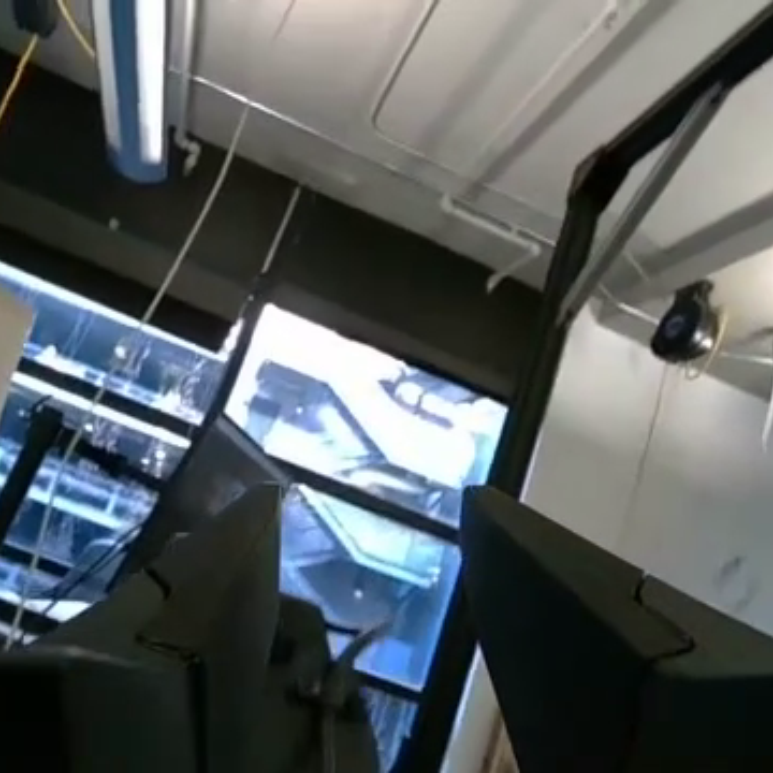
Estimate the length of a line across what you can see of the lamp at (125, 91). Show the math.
True size ≈ 18.6 cm
Edge pixels: (101, 91), (164, 91)
Apparent size = 164 - 101 = 63 px
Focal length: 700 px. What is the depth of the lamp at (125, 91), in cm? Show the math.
Depth = focal length * true size / apparent size = 700 * 18.6 / 63 = 206.7 cm
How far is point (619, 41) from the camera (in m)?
2.425
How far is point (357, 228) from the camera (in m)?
3.859
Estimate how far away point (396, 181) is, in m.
3.596
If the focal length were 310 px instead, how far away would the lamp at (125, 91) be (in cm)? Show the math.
Depth = focal length * true size / apparent size = 310 * 18.6 / 63 = 91.5 cm
